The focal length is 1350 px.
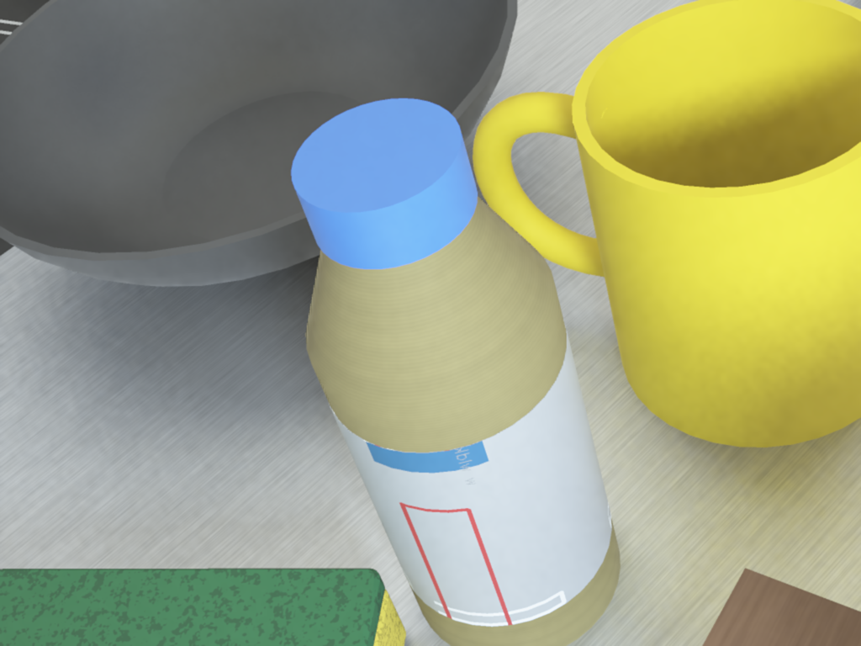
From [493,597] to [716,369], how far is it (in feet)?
0.246

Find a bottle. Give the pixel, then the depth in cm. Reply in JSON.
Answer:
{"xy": [453, 382], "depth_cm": 23.8}

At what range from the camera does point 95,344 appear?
0.409 m

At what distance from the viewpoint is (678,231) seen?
281mm

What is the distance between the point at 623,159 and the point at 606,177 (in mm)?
48

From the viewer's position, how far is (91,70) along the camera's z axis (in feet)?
1.547

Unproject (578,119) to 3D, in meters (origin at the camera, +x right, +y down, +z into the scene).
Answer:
(0.033, -0.045, 0.298)

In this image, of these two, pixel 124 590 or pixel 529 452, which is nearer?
pixel 529 452

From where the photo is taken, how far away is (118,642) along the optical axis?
297mm

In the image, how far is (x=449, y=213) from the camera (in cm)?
22.6

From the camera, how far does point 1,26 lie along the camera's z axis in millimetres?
567

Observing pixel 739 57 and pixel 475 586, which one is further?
pixel 739 57

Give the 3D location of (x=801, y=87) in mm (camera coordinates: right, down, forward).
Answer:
(90, -57, 326)

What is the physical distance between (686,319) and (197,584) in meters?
0.125

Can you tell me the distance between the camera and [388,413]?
242 mm

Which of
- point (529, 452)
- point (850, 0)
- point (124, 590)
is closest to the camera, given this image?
point (529, 452)

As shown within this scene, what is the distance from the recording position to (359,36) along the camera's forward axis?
0.472 m

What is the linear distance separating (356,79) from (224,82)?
0.050 meters
